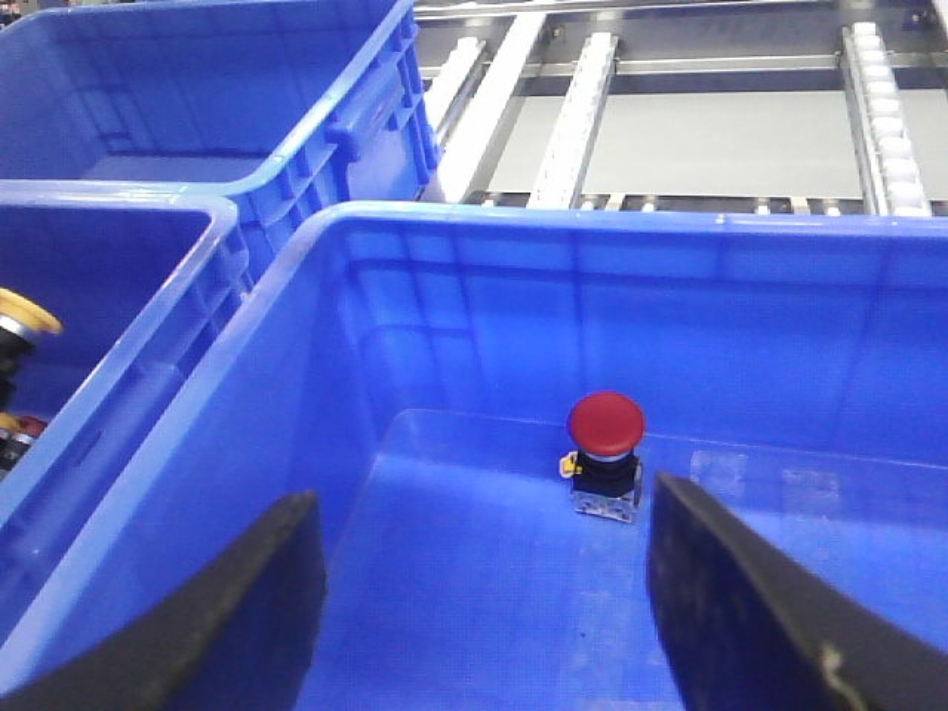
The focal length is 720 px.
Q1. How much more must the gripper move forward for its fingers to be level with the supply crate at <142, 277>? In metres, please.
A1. 0.340

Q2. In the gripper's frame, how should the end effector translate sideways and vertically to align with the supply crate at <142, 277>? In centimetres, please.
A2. 20.4 left; 5.1 down

